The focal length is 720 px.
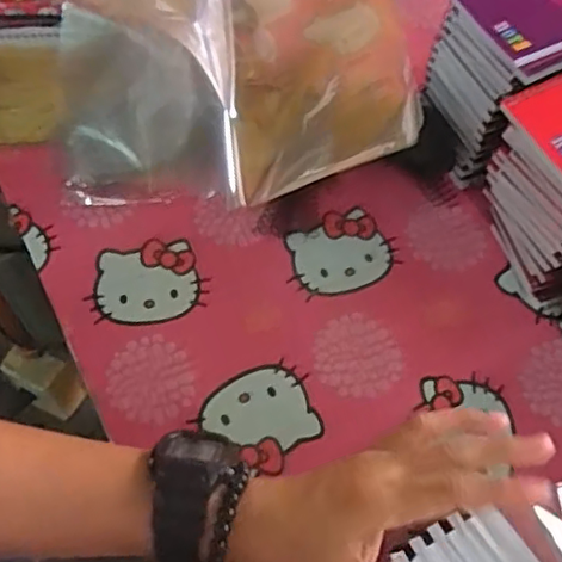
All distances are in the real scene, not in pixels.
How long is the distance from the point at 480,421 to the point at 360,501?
0.257 ft

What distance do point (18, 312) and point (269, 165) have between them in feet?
1.22

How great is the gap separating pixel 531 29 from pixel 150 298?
352 mm

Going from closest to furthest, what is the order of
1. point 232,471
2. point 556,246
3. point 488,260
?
point 232,471
point 556,246
point 488,260

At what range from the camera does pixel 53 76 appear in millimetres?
601

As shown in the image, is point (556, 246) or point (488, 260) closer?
point (556, 246)

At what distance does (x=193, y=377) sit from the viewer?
1.763 ft

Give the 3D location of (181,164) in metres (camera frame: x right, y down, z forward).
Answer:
(-0.081, -0.097, 0.597)

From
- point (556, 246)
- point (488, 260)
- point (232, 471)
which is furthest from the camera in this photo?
point (488, 260)

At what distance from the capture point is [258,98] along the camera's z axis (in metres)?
0.64

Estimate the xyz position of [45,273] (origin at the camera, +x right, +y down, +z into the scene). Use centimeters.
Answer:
(-18.6, -0.6, 58.4)

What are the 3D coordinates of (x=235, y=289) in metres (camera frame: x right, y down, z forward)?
(-0.035, 0.006, 0.570)

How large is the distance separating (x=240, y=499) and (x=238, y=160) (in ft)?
1.09

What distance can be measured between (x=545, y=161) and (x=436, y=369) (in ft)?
0.55

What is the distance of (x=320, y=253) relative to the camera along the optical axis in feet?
1.92

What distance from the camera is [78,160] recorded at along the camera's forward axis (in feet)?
1.85

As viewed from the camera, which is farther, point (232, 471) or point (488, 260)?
point (488, 260)

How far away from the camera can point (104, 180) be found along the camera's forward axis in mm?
568

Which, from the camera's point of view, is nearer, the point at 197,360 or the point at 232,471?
the point at 232,471

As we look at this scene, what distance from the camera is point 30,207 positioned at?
60.8 cm

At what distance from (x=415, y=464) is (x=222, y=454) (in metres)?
0.10

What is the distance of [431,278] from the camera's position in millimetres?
571

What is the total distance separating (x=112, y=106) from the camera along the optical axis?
0.60m
